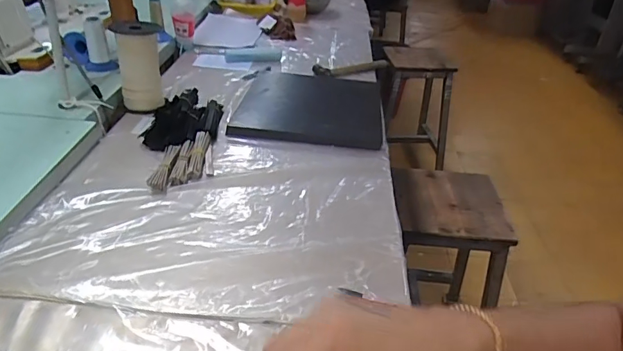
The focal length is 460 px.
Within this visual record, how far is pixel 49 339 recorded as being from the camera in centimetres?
48.0

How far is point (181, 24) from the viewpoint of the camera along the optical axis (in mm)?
1190

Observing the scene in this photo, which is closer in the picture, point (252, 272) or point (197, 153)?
point (252, 272)

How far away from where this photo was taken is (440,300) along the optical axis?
1524 millimetres

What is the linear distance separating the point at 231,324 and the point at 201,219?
191 mm

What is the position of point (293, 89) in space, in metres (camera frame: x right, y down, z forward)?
(-0.040, -0.195, 1.039)

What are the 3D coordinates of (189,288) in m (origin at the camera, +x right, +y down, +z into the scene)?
(-0.146, 0.135, 0.550)

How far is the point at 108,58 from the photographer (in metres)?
1.014

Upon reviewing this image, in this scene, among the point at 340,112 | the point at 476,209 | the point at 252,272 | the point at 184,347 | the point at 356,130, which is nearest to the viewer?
the point at 184,347

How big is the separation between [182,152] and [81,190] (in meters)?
0.168

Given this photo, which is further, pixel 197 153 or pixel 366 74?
pixel 366 74

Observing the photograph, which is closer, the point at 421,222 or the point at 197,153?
the point at 197,153

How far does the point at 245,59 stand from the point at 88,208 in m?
0.632

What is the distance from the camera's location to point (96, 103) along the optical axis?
861 millimetres

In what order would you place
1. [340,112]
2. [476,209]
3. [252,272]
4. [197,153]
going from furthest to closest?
1. [476,209]
2. [340,112]
3. [197,153]
4. [252,272]

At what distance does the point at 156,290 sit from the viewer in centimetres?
54.4

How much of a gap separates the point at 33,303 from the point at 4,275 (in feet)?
0.214

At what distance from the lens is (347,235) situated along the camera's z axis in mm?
644

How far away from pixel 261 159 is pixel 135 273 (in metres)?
0.310

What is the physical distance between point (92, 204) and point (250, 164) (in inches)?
10.10

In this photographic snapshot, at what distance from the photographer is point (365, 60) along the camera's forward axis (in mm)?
1268

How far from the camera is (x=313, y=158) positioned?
2.675 ft

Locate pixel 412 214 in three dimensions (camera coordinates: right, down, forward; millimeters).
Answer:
(231, 89, 1051)
